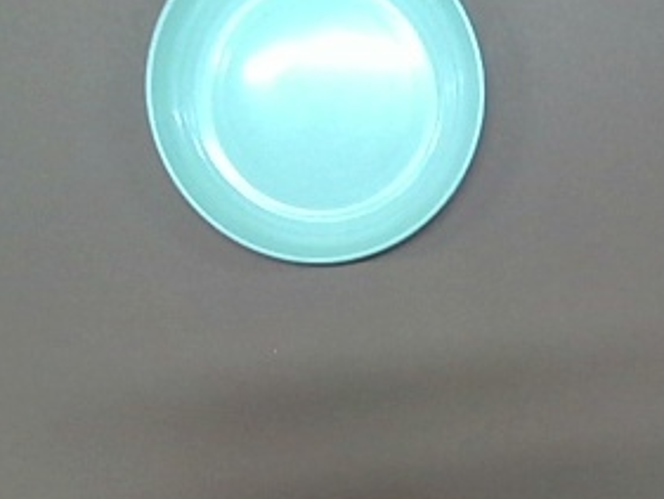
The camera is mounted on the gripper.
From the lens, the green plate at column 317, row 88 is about 56.7cm away.
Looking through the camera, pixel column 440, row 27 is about 55.1cm away.
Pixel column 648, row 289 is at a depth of 56.9cm.
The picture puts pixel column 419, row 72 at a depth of 56.1cm.
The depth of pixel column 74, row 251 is 59.3cm.
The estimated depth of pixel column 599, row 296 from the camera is 57.2cm.
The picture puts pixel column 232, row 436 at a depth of 59.7cm.
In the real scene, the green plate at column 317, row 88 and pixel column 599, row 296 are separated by 21.8cm, point to point.
